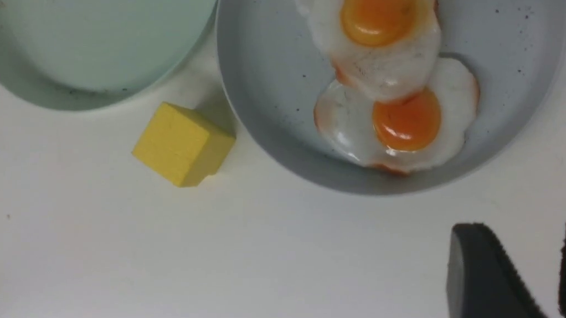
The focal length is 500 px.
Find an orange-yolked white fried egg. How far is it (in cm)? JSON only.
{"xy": [400, 137], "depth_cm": 27.2}
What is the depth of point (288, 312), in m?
0.288
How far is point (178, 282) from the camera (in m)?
0.304
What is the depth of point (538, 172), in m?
0.266
